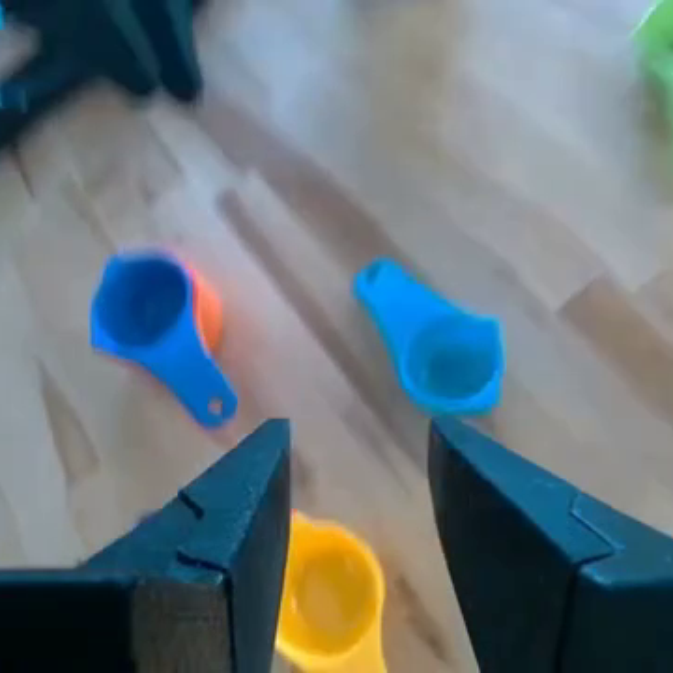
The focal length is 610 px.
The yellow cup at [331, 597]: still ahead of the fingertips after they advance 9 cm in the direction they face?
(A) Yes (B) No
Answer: A
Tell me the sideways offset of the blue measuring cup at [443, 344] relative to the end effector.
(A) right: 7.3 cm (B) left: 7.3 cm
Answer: A
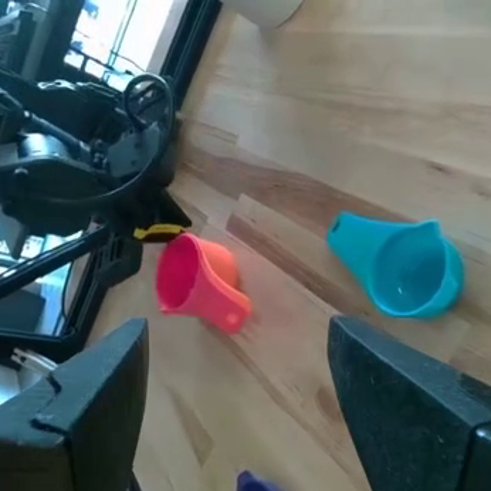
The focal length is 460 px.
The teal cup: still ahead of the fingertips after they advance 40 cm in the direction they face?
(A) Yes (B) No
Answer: B
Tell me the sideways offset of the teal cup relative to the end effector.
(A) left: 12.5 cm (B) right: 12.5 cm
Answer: B
